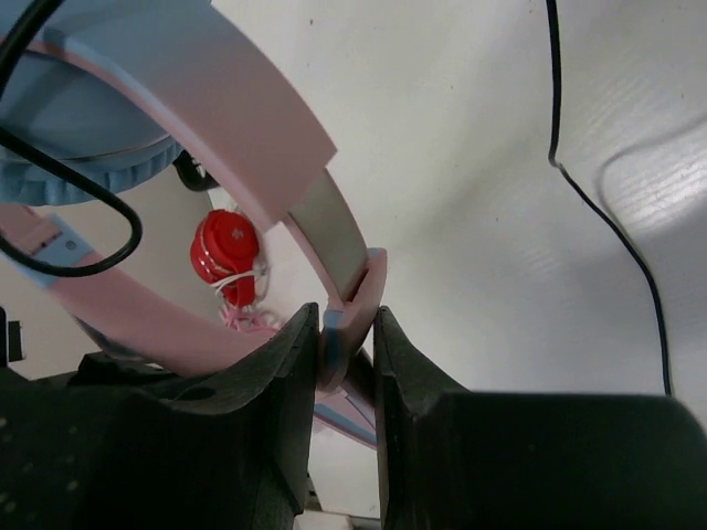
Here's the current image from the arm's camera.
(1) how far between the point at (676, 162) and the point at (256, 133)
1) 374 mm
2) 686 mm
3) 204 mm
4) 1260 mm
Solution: 3) 204 mm
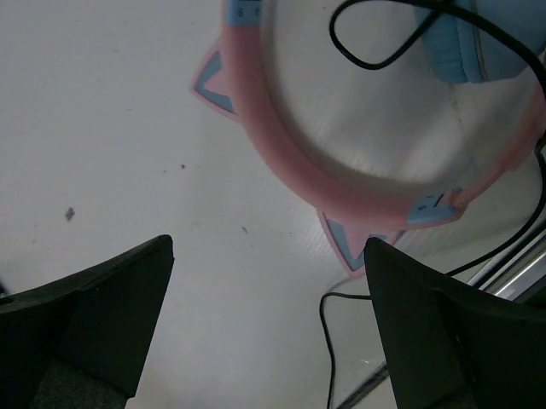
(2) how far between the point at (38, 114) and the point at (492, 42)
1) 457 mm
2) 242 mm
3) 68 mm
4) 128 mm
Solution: 1) 457 mm
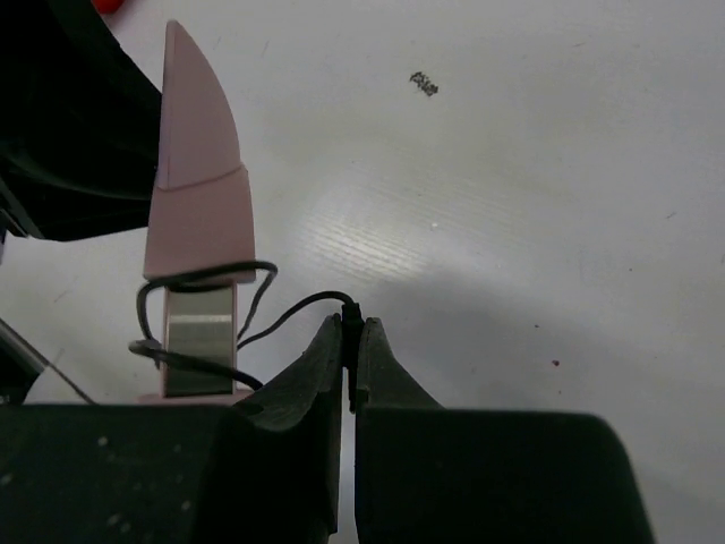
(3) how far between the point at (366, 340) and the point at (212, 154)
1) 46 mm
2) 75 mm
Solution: 2) 75 mm
